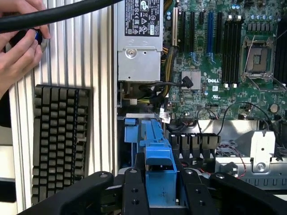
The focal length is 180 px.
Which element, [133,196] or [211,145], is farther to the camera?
[211,145]

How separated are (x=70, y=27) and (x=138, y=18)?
0.237 metres

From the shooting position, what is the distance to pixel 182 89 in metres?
0.413

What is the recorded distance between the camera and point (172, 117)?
418 mm

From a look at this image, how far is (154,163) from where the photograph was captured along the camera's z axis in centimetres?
11.6

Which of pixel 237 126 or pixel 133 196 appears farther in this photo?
pixel 237 126

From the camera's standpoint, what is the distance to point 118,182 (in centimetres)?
10.6

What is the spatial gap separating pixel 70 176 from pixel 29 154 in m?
0.127

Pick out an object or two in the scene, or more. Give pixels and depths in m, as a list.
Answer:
- keyboard (61, 138): 0.406 m

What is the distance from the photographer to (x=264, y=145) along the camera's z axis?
34.9 cm

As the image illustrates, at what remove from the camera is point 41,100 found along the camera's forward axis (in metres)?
0.400

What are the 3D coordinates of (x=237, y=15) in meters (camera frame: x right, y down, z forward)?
(0.210, -0.211, 0.392)

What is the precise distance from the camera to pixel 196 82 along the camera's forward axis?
40.3 centimetres

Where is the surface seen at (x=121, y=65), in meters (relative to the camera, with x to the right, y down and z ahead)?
(-0.032, -0.064, 0.262)

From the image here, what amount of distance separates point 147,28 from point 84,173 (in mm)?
363

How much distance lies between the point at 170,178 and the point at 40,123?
38.9cm

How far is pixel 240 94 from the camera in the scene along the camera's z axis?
1.379ft

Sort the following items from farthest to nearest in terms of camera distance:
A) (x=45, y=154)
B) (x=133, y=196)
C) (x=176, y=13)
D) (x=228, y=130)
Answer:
(x=228, y=130) → (x=45, y=154) → (x=176, y=13) → (x=133, y=196)
